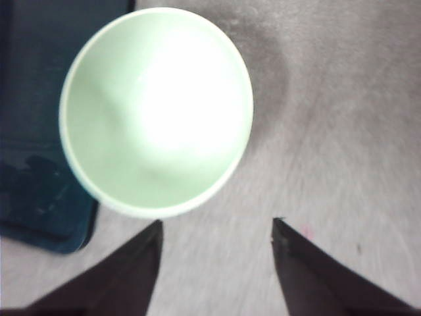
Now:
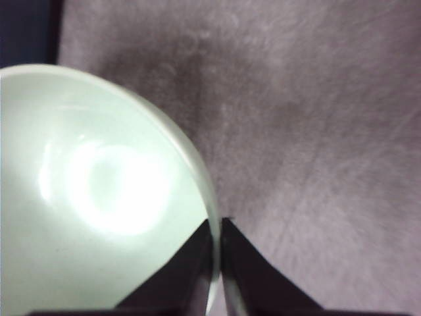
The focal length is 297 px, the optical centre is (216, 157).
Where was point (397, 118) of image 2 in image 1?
[372, 72]
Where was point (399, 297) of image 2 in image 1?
[384, 206]
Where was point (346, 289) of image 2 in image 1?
[342, 203]
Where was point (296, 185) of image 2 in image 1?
[301, 124]
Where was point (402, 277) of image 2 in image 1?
[384, 190]
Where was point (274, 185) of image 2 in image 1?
[285, 125]
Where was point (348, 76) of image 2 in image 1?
[336, 45]
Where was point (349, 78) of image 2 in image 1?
[337, 46]
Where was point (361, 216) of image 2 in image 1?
[350, 145]
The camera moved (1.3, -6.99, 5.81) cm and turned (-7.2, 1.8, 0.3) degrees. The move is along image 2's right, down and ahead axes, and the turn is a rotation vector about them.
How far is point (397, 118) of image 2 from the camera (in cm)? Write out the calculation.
In image 1: (372, 72)
Lens distortion: small
Without the rotation = (372, 72) rotated by (7.2, -1.8, -0.3) degrees = (366, 31)
Shift in y = 31 - 118 = -87 px
Pixels from centre = 31 - 157 = -126 px
Depth = (focal length × move down - pixels from centre × move ahead) / shift = (297 × (-6.99) - (-126) × 5.81) / (-87) = (-2076.03 - (-732.06)) / (-87) = -1343.97 / (-87) = 15.4 cm
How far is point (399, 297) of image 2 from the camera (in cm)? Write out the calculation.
In image 1: (384, 206)
Lens distortion: small
Without the rotation = (384, 206) rotated by (7.2, -1.8, -0.3) degrees = (370, 167)
Shift in y = 167 - 297 = -130 px
Pixels from centre = 167 - 157 = 10 px
Depth = (focal length × move down - pixels from centre × move ahead) / shift = (297 × (-6.99) - 10 × 5.81) / (-130) = (-2076.03 - 58.1) / (-130) = -2134.13 / (-130) = 16.4 cm
